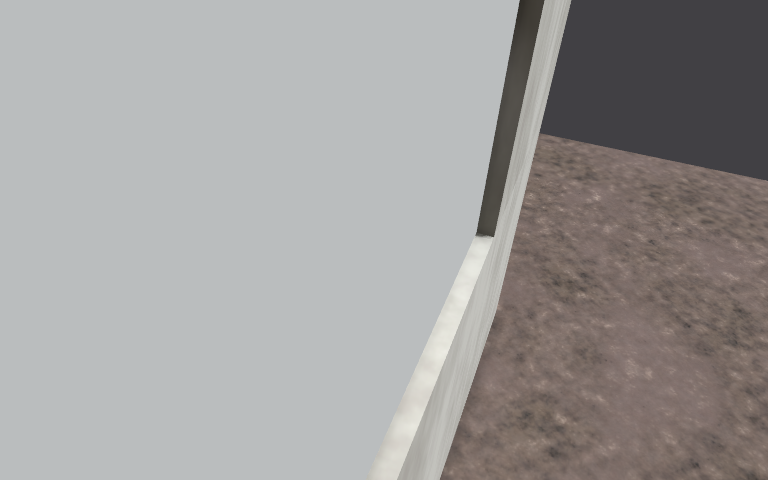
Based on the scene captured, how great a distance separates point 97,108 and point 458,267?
0.94 metres

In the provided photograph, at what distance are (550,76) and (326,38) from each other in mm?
1389

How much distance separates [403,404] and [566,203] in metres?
2.35

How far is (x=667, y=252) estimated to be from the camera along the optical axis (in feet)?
8.68

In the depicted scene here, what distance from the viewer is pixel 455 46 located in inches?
22.73

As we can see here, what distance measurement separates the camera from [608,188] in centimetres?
308.3

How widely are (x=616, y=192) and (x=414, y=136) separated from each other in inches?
111.86

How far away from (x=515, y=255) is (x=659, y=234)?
801 millimetres

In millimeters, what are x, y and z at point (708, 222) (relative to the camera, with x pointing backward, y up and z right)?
(-2860, 92, 1705)

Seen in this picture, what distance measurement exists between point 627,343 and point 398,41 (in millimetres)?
2084

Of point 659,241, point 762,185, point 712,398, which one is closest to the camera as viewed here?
point 712,398

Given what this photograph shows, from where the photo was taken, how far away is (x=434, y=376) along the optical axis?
2.934ft

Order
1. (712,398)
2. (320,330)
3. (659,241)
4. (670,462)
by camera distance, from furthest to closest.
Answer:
(659,241) → (712,398) → (670,462) → (320,330)

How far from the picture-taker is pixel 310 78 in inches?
11.58

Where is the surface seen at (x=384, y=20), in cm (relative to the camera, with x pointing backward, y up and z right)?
(-37.1, 15.0, 0.0)

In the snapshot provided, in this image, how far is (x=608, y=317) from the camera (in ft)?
7.48

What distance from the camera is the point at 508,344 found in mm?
2140

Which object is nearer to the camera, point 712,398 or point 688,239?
point 712,398

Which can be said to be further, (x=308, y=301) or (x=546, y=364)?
(x=546, y=364)

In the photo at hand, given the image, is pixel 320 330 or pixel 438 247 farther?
pixel 438 247

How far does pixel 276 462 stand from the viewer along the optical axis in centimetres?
40.3

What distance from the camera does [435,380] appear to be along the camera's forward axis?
888mm

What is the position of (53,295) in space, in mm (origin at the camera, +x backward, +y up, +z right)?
(-172, -18, -105)
